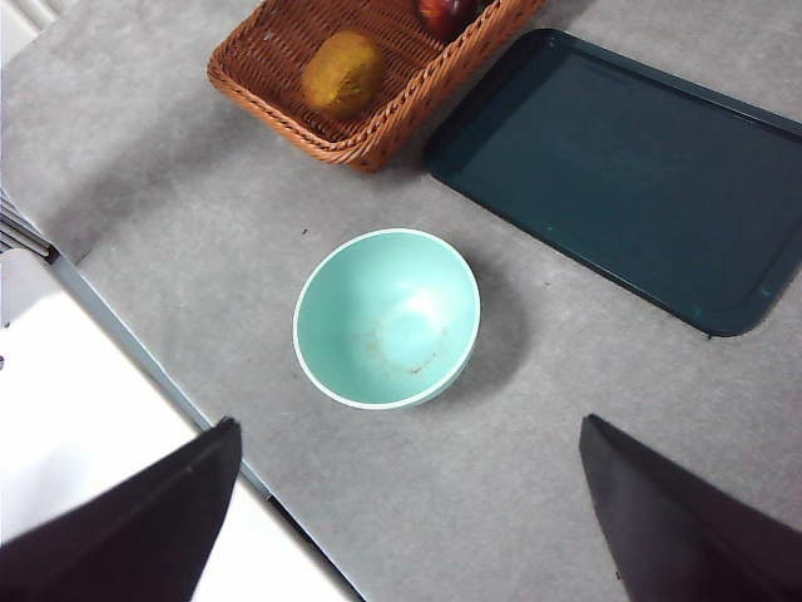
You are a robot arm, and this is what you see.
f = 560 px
Before approaching the dark flat plate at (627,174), the arm must first move 153 mm to the right and 9 mm up.
Measured along the approach axis, the fingertips are short of the dark flat plate by 303 mm.
Along where the gripper points, the separation between its tips and the bowl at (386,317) is 267 mm.
Measured left/right from the fingertips, the bowl sits 18 mm to the left.
